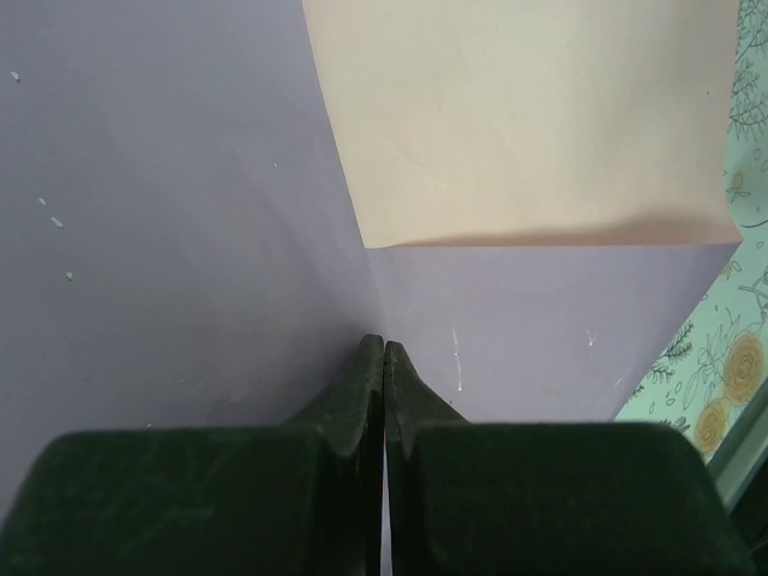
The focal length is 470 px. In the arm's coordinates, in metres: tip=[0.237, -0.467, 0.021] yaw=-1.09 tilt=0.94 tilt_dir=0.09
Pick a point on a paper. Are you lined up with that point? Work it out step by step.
Paper: at (519, 123)
Going straight down, the gripper lands at: (375, 345)
Error right in the picture: about 0.058 m
Error up in the picture: about 0.080 m
Picture right, in the arm's axes = (cos(yaw), sin(yaw)) = (cos(-1.09), sin(-1.09)) = (0.462, -0.887)
Picture up, in the arm's axes = (-sin(yaw), cos(yaw)) = (0.887, 0.462)
Move = error right * picture right + error up * picture up = 0.058 * (0.462, -0.887) + 0.080 * (0.887, 0.462) = (0.098, -0.014) m
Target = tip + move = (0.237, -0.467) + (0.098, -0.014) = (0.335, -0.481) m
Length of the move = sqrt(0.098^2 + (-0.014)^2) = 0.099 m
Lined up (within 0.02 m)? 0.099 >= 0.02, so no
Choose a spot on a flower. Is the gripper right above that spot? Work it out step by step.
Flower: at (742, 377)
Going straight down, the gripper lands at: (375, 345)
Error right in the picture: about 0.229 m
Error up in the picture: about -0.033 m
Picture right, in the arm's axes = (cos(yaw), sin(yaw)) = (cos(-1.09), sin(-1.09)) = (0.462, -0.887)
Picture up, in the arm's axes = (-sin(yaw), cos(yaw)) = (0.887, 0.462)
Move = error right * picture right + error up * picture up = 0.229 * (0.462, -0.887) + (-0.033) * (0.887, 0.462) = (0.077, -0.218) m
Target = tip + move = (0.237, -0.467) + (0.077, -0.218) = (0.314, -0.685) m
Length of the move = sqrt(0.077^2 + (-0.218)^2) = 0.231 m
Lined up (within 0.02 m)? 0.231 >= 0.02, so no
